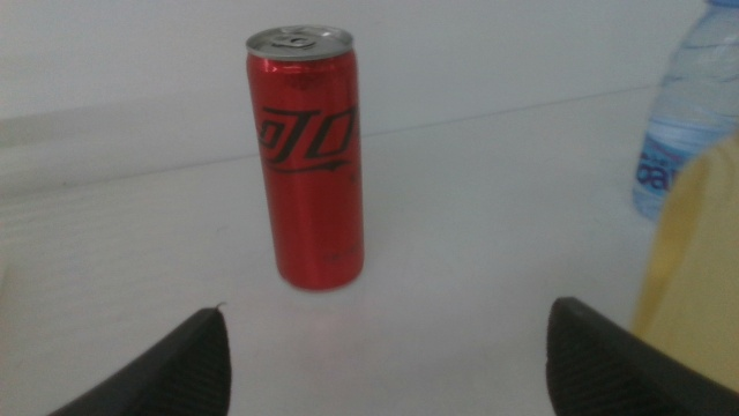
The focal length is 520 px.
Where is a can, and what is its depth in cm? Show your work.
Position in the image: (307, 156)
Edge pixels: (262, 163), (359, 151)
Size in pixels = sqrt((359 - 262)**2 + (163 - 151)**2) = 98 px
Real size ~ 5.2 cm
Depth = focal length * real size / size in pixels = 520 * 5.2 / 98 = 27.6 cm
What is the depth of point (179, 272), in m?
0.350
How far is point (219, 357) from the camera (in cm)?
11.2
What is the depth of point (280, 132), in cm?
25.6
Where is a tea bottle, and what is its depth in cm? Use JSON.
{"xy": [693, 277], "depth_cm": 18.8}
